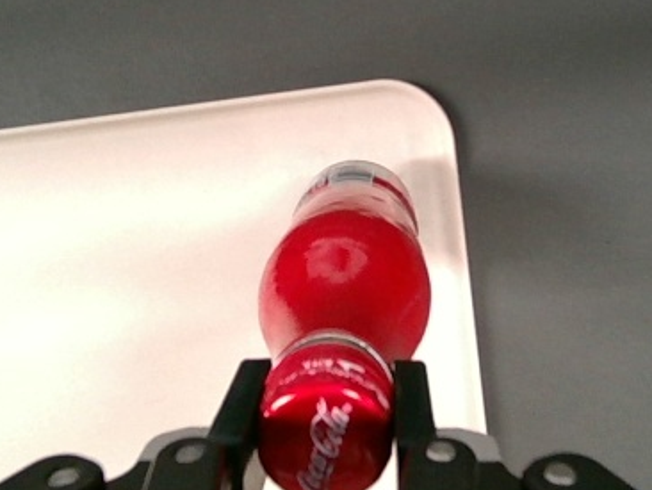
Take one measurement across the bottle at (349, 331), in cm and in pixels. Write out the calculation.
Actual span ≈ 4.2 cm
Opposite edges: (262, 331), (423, 331)
Apparent span = 423 - 262 = 161 px
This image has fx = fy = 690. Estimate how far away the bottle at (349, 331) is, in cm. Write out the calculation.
Depth = focal length * actual span / apparent span = 690 * 4.2 / 161 = 18.0 cm
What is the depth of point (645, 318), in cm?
34.5
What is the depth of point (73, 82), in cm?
36.8
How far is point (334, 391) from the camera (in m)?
0.120
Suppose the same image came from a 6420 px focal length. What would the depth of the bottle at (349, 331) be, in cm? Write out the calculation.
Depth = focal length * actual span / apparent span = 6420 * 4.2 / 161 = 167.5 cm
